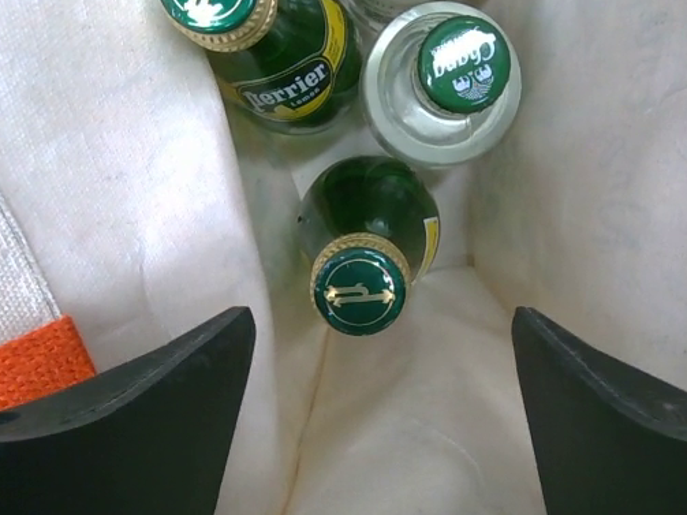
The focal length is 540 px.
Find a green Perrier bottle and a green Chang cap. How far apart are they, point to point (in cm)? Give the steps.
Green Perrier bottle: pixel (368, 220), depth ~ 18.9 cm
Green Chang cap: pixel (465, 66), depth ~ 15.0 cm
Offset across the image ~ 5.1 cm
Depth offset = 18.9 - 15.0 = 3.9 cm
Distance = sqrt(offset across the image**2 + depth offset**2) = sqrt(5.1**2 + 3.9**2) = 6.4 cm
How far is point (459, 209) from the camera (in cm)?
31.1
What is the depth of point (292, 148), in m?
0.300
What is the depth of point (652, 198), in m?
0.148
